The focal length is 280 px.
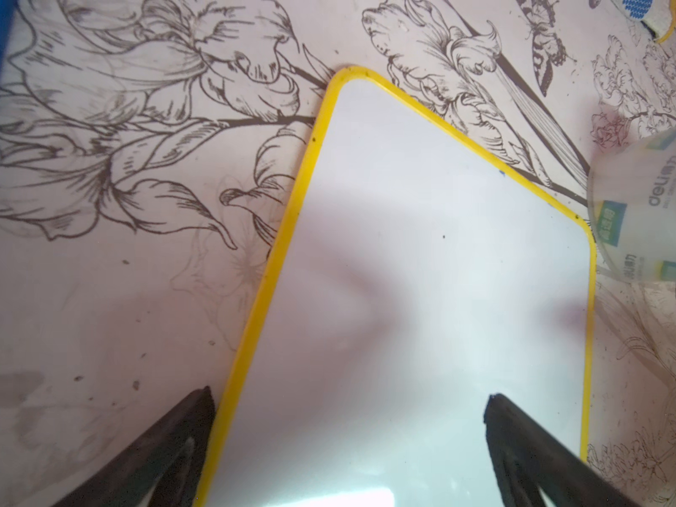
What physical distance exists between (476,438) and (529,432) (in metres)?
0.08

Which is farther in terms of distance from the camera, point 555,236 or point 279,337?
point 555,236

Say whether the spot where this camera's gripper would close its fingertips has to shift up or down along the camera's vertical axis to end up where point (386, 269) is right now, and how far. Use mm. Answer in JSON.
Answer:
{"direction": "up", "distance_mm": 42}

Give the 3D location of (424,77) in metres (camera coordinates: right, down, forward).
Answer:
(0.048, -0.091, 0.152)

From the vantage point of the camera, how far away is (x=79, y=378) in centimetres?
8.8

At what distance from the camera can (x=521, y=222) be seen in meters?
0.17

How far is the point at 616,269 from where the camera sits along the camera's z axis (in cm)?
20.5

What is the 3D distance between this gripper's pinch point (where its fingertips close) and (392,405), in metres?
0.04

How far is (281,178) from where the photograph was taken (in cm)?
11.7

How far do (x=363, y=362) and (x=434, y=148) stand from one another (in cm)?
10.8

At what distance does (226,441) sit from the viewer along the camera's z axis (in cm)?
10.0

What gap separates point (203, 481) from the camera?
9.7 centimetres

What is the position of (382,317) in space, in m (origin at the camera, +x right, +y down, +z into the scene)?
(0.020, 0.027, 0.127)

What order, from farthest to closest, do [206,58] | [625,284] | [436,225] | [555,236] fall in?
[625,284] > [555,236] > [436,225] > [206,58]

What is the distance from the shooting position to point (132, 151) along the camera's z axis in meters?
0.10

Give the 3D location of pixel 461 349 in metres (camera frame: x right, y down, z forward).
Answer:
(0.062, 0.045, 0.142)

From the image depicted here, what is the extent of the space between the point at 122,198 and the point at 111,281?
0.03 meters

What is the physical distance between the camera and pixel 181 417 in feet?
0.27

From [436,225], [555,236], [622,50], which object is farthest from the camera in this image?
[622,50]

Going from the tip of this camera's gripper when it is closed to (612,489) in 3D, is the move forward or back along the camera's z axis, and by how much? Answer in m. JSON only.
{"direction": "back", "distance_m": 0.039}

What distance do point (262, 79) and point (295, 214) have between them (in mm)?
54

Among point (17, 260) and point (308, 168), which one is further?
point (308, 168)

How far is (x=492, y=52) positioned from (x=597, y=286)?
0.17 metres

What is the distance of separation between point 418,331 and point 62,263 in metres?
0.13

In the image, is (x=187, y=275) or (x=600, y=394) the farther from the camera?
(x=600, y=394)

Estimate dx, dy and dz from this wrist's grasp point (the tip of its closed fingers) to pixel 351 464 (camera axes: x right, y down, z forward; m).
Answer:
(0.001, 0.031, 0.019)

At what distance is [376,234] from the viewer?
0.13 m
